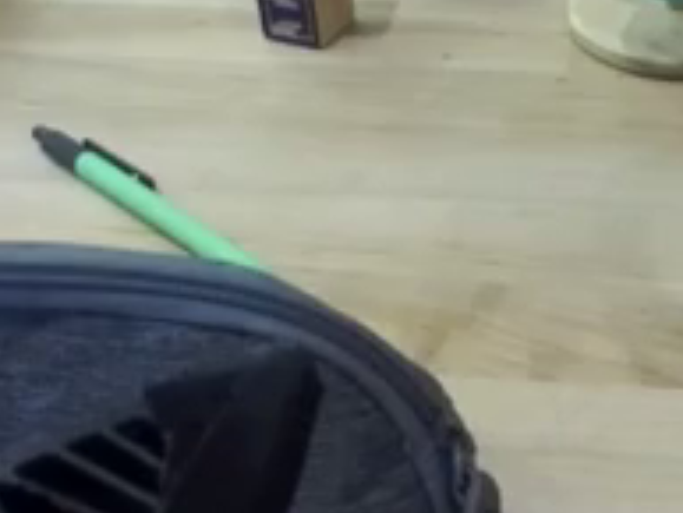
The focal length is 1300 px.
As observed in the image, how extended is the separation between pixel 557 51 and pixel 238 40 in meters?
0.140

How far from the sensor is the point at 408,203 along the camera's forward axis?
0.481 metres

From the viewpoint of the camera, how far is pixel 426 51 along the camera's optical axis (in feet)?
1.851

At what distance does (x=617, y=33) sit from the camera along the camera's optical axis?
0.540m

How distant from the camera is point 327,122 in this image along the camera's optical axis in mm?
530

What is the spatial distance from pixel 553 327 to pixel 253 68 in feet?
0.693

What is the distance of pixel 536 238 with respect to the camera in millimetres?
454

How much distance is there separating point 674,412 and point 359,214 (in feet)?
0.487

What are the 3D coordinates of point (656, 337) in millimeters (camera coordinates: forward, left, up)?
(407, -101, -26)

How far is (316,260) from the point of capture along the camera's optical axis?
0.462 m

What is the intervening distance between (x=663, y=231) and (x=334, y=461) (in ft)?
0.604

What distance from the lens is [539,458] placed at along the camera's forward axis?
0.376 m

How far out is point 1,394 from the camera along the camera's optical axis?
0.320 m

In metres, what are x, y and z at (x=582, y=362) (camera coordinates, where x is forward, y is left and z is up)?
(0.404, -0.076, -0.034)

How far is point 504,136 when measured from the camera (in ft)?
1.661

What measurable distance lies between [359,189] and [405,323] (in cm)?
7.9

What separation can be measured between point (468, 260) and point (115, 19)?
0.803 ft

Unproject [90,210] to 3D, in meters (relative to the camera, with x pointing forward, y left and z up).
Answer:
(0.502, 0.089, 0.017)
